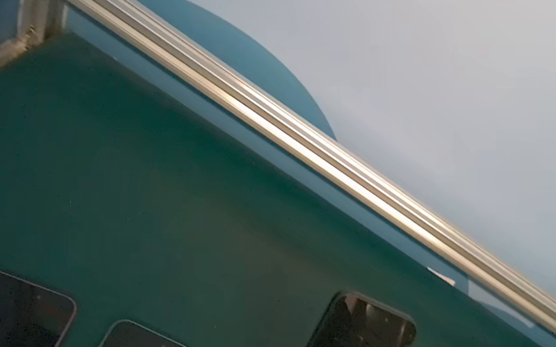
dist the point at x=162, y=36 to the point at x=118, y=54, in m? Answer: About 0.096 m, straight-line.
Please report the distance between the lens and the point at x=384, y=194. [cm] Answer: The point at x=384, y=194 sits about 50.4 cm away.
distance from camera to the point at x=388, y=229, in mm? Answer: Roughly 577 mm.
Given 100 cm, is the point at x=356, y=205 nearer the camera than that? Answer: Yes
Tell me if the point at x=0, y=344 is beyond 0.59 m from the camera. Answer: No
